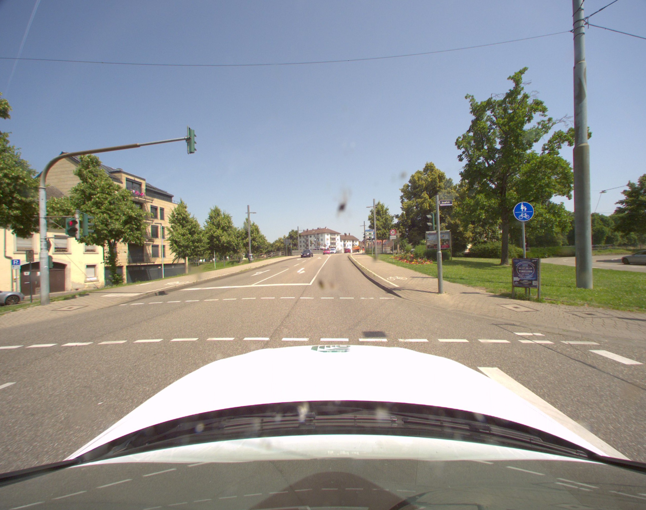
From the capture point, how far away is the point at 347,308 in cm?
691

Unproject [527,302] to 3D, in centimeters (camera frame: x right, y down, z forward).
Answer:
(586, 142, 709)

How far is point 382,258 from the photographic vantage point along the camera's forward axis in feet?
94.6

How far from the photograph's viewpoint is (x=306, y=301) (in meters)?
8.05

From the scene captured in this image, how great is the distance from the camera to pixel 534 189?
18.6 m

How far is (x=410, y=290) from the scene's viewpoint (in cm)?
926

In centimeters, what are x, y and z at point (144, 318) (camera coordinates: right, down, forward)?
(-502, 177, 663)

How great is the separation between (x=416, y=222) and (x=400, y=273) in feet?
95.9

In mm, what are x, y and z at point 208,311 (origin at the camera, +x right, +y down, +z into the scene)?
(-3488, 1675, 7069)

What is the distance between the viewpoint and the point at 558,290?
8.00 m

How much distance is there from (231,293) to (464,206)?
1955 cm

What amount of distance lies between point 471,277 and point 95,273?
34.7 m

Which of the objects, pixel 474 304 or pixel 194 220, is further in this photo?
pixel 194 220

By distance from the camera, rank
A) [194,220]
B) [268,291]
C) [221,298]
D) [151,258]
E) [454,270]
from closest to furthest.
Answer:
[221,298]
[268,291]
[454,270]
[194,220]
[151,258]

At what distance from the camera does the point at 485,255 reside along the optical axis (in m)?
39.4

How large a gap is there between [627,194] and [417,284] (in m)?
62.6

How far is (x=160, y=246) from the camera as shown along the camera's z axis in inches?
1351

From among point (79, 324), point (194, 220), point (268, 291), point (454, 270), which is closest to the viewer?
point (79, 324)

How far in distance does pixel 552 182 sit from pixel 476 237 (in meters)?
25.9

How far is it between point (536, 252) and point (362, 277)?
4171 centimetres

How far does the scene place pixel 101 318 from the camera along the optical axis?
7160 mm

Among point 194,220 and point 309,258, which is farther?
point 309,258

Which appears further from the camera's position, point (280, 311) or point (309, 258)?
point (309, 258)
